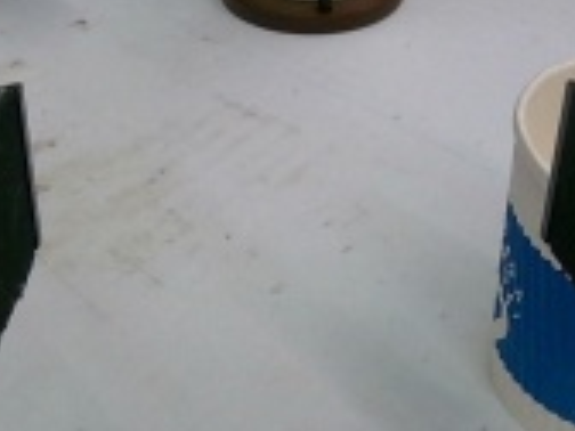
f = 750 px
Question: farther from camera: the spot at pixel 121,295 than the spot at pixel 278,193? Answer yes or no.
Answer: No.

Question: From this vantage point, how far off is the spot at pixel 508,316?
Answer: It's about 209 mm away.

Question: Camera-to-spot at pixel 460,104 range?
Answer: Looks like 346 mm.

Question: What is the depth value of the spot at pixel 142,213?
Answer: Depth: 288 mm.

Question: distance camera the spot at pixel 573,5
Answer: Its depth is about 421 mm.

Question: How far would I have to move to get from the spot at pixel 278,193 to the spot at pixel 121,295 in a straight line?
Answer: Best guess: 77 mm.

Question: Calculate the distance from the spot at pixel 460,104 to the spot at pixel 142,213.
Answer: Straight line: 156 mm.

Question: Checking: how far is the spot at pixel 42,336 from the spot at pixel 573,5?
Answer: Close to 338 mm.

